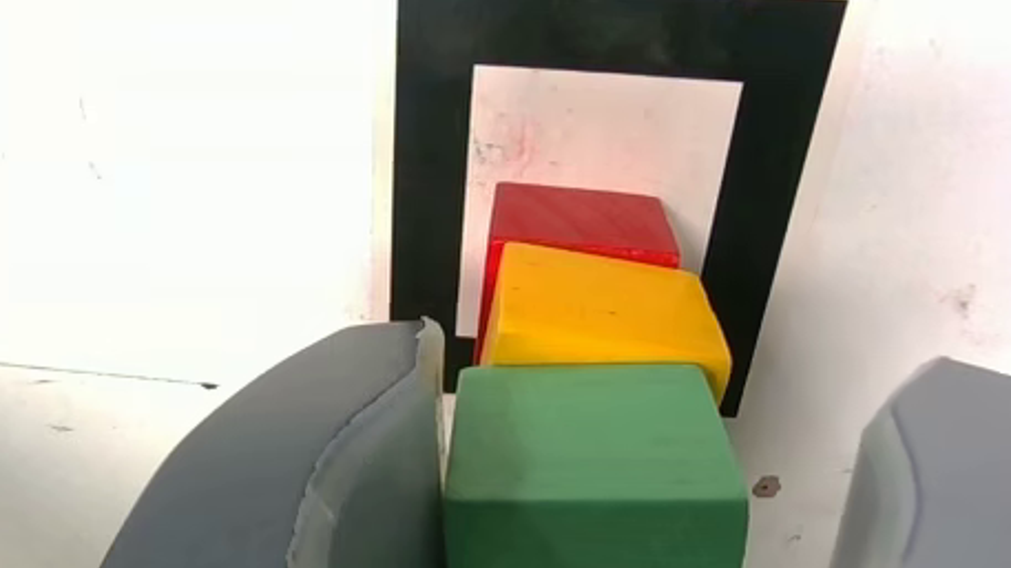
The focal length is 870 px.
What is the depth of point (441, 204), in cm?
21.6
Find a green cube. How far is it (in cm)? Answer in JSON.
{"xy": [593, 496], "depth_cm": 11.5}
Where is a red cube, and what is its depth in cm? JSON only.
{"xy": [574, 219], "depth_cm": 19.3}
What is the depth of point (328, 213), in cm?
22.0
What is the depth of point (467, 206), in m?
0.216
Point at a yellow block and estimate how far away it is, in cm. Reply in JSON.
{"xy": [569, 308], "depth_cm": 15.5}
